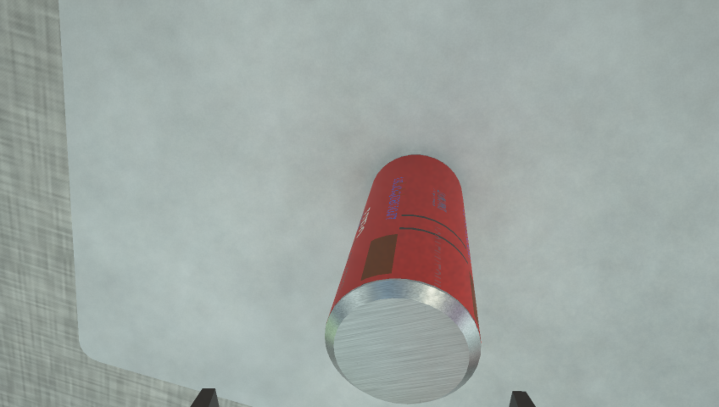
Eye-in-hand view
Is the closest approach of the TCP's axis to the can at (408, 289) within 0.04 meters? Write 1 for yes and 0 for no.

1

Horizontal and vertical move so the jaws point at the spot at (549, 156)? (in m)

0.101 meters right; 0.011 meters up

From the tips of the fingers, how far is it to the spot at (608, 304)? (in m)

0.219 meters

